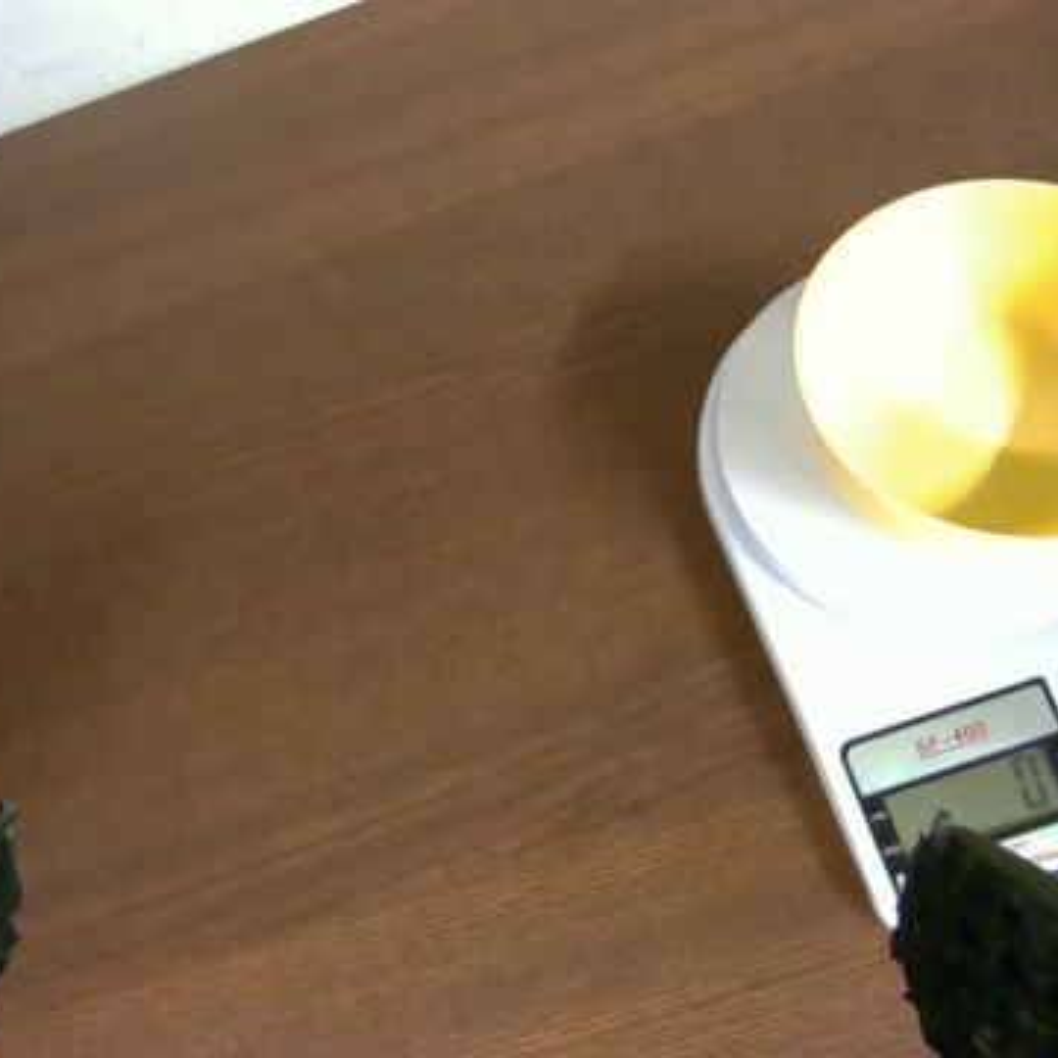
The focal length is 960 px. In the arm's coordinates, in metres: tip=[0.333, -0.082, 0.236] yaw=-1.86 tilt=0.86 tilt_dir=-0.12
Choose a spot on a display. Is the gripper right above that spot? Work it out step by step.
Display: at (1006, 792)
Where the gripper would land: (608, 909)
Gap right in the image ≈ 0.124 m
Gap up in the image ≈ 0.033 m
Image right, in the arm's axes = (cos(yaw), sin(yaw)) = (cos(-1.86), sin(-1.86)) = (-0.285, -0.958)
Image up, in the arm's axes = (-sin(yaw), cos(yaw)) = (0.958, -0.285)
Move = gap right · image right + gap up · image up = 0.124 · (-0.285, -0.958) + 0.033 · (0.958, -0.285) = (-0.004, -0.128) m
Target = tip + move = (0.333, -0.082) + (-0.004, -0.128) = (0.329, -0.210) m
Distance to move = √((-0.004)² + (-0.128)²) = 0.128 m
Lined up (within 0.02 m)? 0.128 ≥ 0.02, so no
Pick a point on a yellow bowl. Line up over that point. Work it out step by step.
Yellow bowl: at (1018, 342)
Where the gripper would land: (608, 909)
Gap right in the image ≈ 0.147 m
Gap up in the image ≈ 0.175 m
Image right, in the arm's axes = (cos(yaw), sin(yaw)) = (cos(-1.86), sin(-1.86)) = (-0.285, -0.958)
Image up, in the arm's axes = (-sin(yaw), cos(yaw)) = (0.958, -0.285)
Move = gap right · image right + gap up · image up = 0.147 · (-0.285, -0.958) + 0.175 · (0.958, -0.285) = (0.126, -0.191) m
Target = tip + move = (0.333, -0.082) + (0.126, -0.191) = (0.459, -0.273) m
Distance to move = √(0.126² + (-0.191)²) = 0.229 m
Lined up before moving (within 0.02 m)? 0.229 ≥ 0.02, so no
